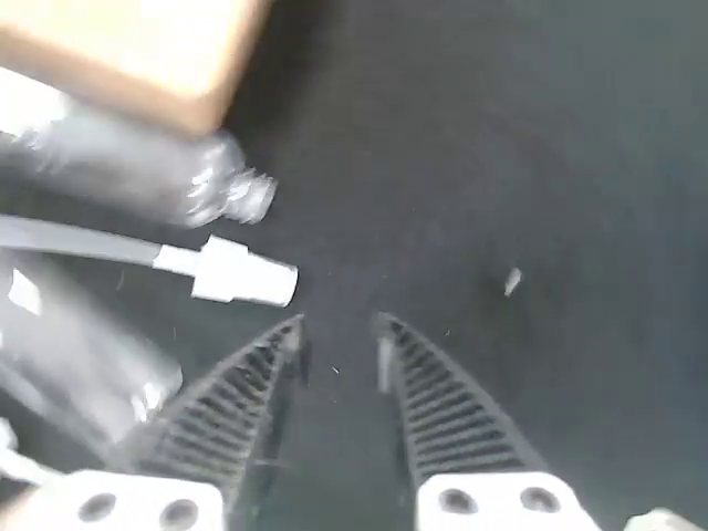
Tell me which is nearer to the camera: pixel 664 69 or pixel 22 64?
pixel 22 64

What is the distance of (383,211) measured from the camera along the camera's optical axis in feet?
0.810

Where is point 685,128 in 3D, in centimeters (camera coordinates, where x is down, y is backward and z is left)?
(-7.6, -29.2, -19.6)

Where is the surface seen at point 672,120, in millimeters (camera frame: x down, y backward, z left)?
(-80, -290, -187)

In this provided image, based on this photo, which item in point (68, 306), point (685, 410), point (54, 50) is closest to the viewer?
point (54, 50)

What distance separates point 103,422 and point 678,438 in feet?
0.993

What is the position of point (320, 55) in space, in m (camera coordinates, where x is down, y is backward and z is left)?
(-0.097, -0.240, 0.013)

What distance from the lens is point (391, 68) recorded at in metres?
0.249

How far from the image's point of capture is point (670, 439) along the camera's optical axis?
0.285m

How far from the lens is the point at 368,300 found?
244mm

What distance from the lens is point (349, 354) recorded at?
0.790ft

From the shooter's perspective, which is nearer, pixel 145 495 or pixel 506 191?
pixel 145 495

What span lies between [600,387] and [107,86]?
278mm

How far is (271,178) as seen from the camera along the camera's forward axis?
0.766ft

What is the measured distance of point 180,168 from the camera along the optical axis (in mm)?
206

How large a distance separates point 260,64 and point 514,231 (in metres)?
0.152

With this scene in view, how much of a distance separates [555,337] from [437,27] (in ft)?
0.568

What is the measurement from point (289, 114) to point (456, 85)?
0.088 metres

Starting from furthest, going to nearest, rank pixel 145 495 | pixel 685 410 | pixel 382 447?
pixel 685 410
pixel 382 447
pixel 145 495

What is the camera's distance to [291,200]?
9.28 inches

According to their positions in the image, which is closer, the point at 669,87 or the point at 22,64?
the point at 22,64

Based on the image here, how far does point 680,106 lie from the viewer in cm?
29.1

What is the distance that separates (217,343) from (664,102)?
279 millimetres
